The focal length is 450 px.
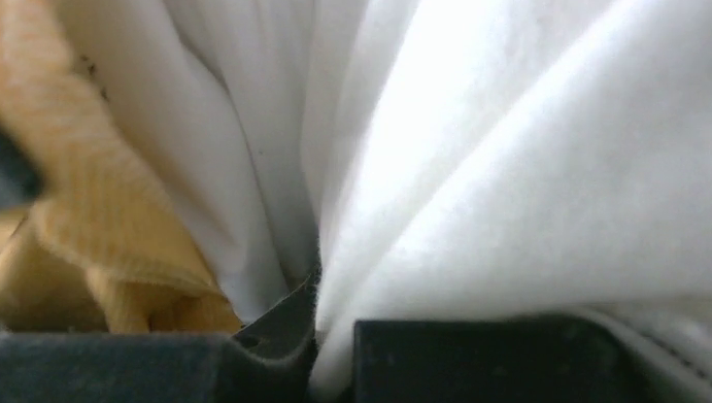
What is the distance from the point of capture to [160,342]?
3.4 cm

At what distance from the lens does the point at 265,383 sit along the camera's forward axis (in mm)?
44

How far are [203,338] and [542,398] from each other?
0.081ft

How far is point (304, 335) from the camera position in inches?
3.06

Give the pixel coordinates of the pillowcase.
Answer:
[82, 195]

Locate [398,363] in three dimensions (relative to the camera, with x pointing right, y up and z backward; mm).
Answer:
(3, -12, -32)

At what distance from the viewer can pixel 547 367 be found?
31 millimetres

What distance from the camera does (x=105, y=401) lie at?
31mm

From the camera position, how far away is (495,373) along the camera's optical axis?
0.031m

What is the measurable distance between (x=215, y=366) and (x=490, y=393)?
0.064 ft

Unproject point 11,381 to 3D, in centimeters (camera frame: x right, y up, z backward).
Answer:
(-2.4, -1.3, -3.2)

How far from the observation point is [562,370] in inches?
1.22

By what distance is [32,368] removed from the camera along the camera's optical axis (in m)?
0.032
